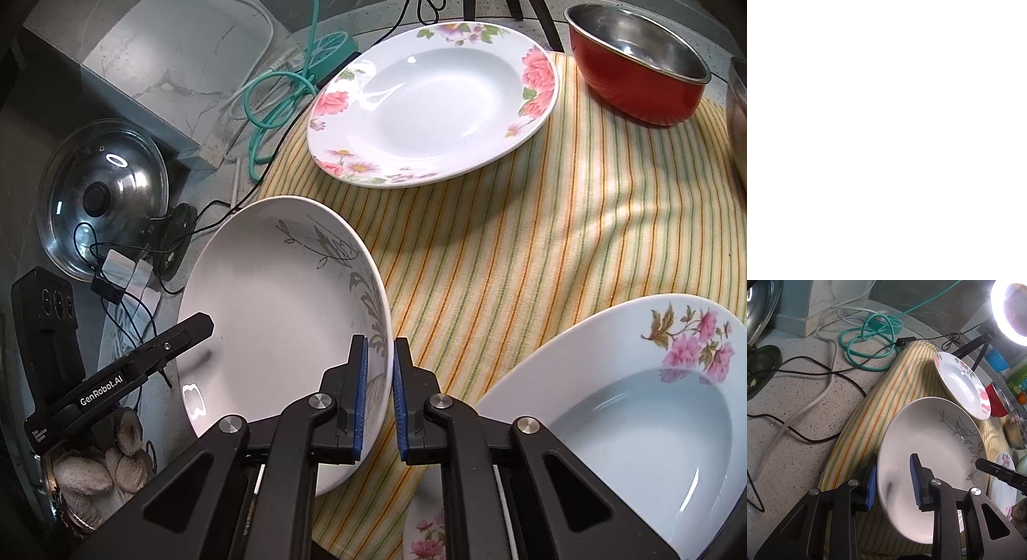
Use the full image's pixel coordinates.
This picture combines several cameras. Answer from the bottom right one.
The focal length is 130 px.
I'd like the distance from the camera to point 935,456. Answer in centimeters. approximately 16.2 centimeters
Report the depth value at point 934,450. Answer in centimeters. approximately 16.6 centimeters
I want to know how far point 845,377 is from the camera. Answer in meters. approximately 0.211 meters
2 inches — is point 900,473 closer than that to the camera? no
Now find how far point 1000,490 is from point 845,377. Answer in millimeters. approximately 413 millimeters
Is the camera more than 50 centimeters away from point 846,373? no
